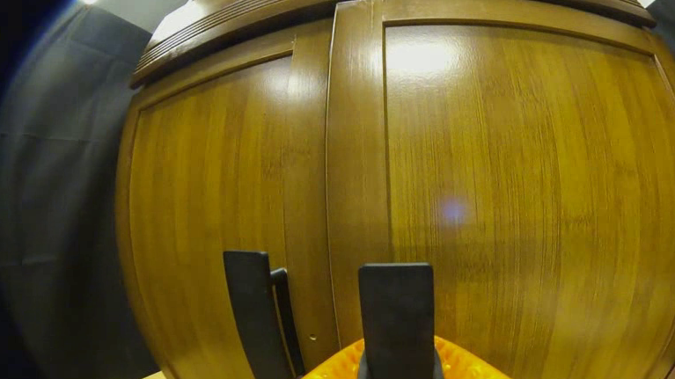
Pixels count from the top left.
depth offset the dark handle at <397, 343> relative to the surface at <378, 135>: -57 millimetres.
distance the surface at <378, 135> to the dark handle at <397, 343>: 122 millimetres.
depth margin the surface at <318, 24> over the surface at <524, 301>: 65 millimetres.
